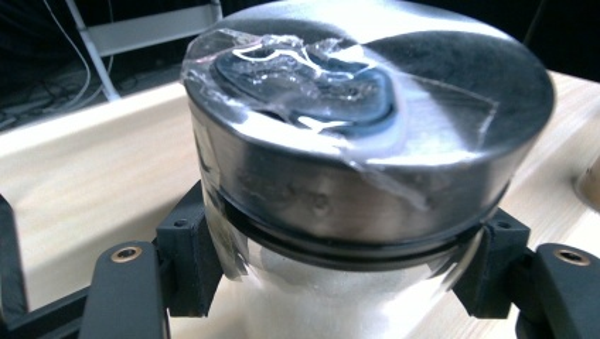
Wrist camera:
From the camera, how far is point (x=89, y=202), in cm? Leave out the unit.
24.3
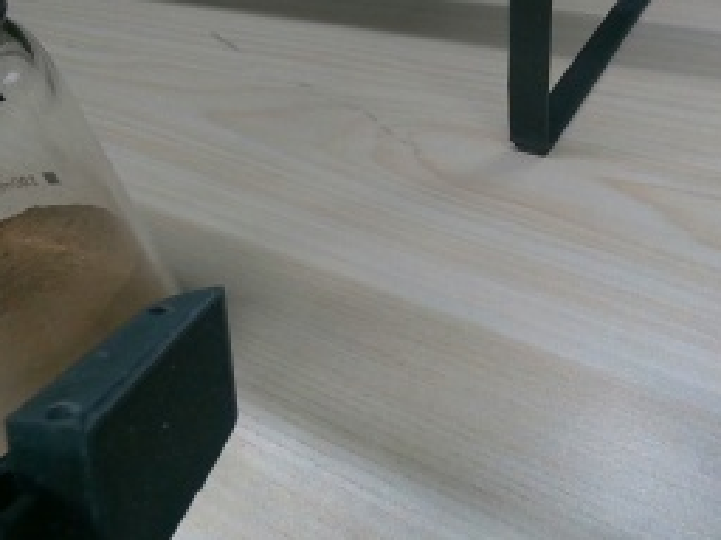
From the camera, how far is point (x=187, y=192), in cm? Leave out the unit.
20.0
